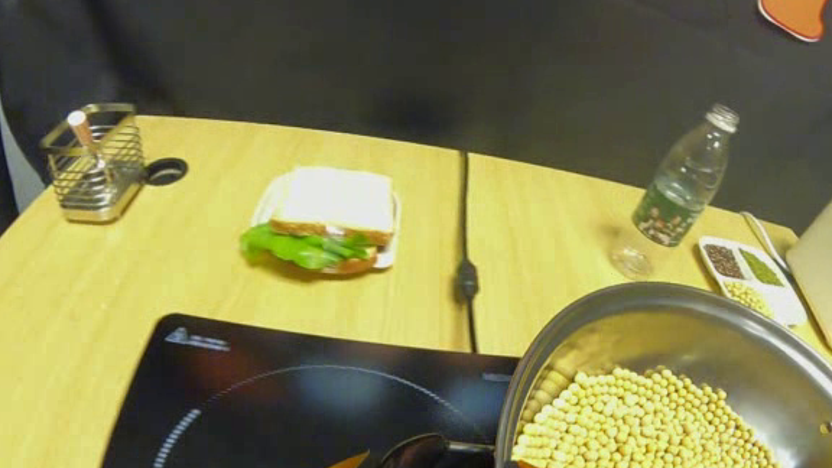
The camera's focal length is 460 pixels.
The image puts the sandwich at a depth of 371 mm.
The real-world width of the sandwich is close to 105 mm.
